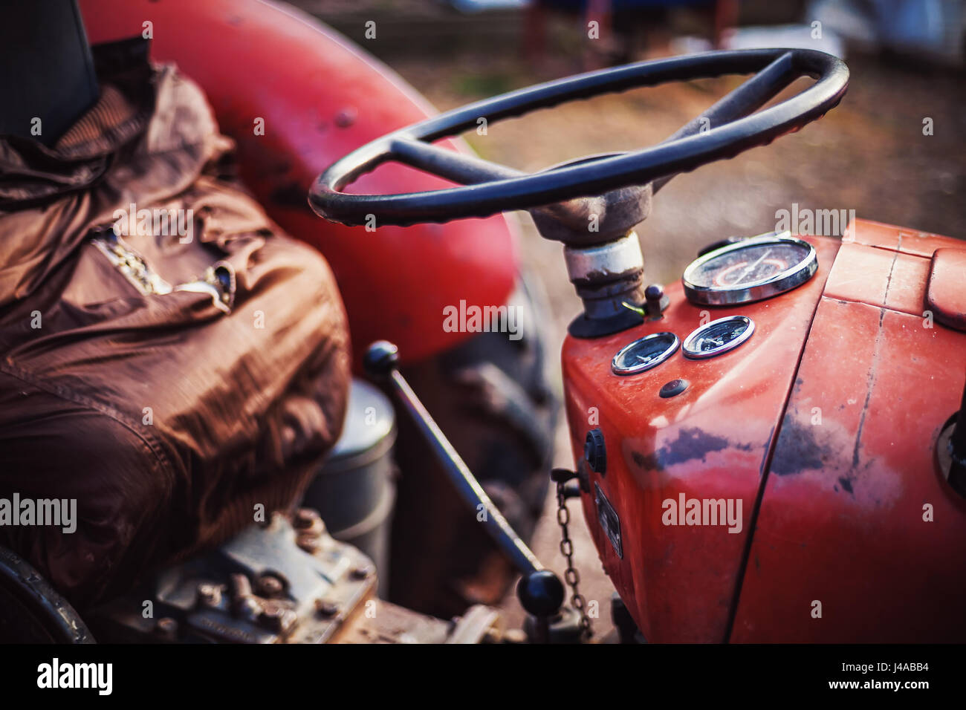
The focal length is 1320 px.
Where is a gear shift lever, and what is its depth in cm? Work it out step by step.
Position in the image: (467, 485)
Opposite edges: (371, 346), (553, 616)
Size in the image = √((553 - 371)² + (616 - 346)²) = 326 px
True size ≈ 26.9 cm
Depth = focal length · true size / size in the image = 1320 · 26.9 / 326 = 108.9 cm
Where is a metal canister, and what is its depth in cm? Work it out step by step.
Position in the image: (361, 478)
Opposite edges: (363, 382), (380, 594)
Size in the image = √((380 - 363)² + (594 - 382)²) = 213 px
True size ≈ 23.8 cm
Depth = focal length · true size / size in the image = 1320 · 23.8 / 213 = 147.5 cm
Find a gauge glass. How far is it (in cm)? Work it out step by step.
Position in the image: (750, 270)
Opposite edges: (684, 286), (814, 255)
Size in the image = √((814 - 684)² + (286 - 255)²) = 134 px
True size ≈ 10.0 cm
Depth = focal length · true size / size in the image = 1320 · 10.0 / 134 = 98.5 cm
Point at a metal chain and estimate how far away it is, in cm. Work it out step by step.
Position in the image: (568, 556)
Opposite edges: (556, 485), (585, 636)
Size in the image = √((585 - 556)² + (636 - 485)²) = 154 px
True size ≈ 12.8 cm
Depth = focal length · true size / size in the image = 1320 · 12.8 / 154 = 109.7 cm
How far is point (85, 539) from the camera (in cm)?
100.2
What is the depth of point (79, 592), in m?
1.020
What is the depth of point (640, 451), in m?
0.891
